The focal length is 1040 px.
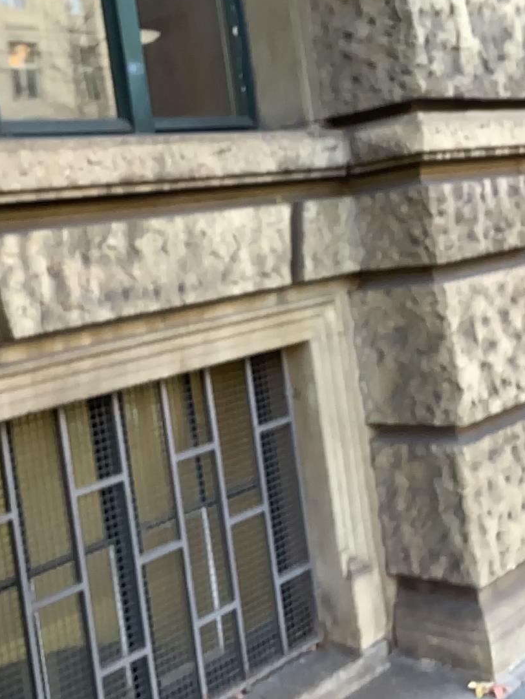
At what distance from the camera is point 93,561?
2.85 metres

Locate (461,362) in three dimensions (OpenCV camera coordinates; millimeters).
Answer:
(634, 40, 3310)

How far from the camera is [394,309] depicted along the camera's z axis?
3360 mm

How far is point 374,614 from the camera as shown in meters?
3.39

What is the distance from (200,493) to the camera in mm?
3149

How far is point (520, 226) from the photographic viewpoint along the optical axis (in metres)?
3.57

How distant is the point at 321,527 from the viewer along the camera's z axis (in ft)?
11.3

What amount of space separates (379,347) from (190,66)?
1.81m

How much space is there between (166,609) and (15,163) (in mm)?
1402

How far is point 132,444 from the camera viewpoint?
2.93 meters

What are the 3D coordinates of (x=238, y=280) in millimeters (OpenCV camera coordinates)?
(-69, -202, 3018)

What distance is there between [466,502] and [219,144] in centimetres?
137

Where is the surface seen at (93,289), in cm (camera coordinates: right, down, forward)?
(-43, -15, 263)

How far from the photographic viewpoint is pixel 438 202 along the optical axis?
10.7 feet

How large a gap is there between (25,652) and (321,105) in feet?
6.00

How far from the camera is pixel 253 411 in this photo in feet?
10.8
